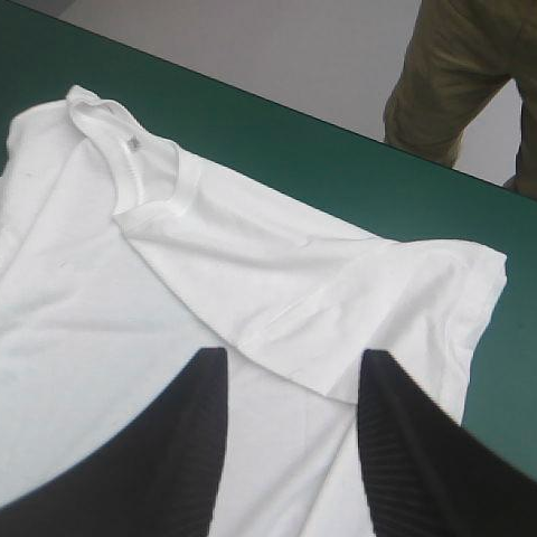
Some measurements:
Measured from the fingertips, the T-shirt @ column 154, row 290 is 16.5 inches away.
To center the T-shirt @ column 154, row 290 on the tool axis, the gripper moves 5.0 inches to the left and 6.0 inches down.
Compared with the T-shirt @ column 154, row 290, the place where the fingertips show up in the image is lower.
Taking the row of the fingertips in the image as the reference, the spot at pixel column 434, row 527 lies below it.
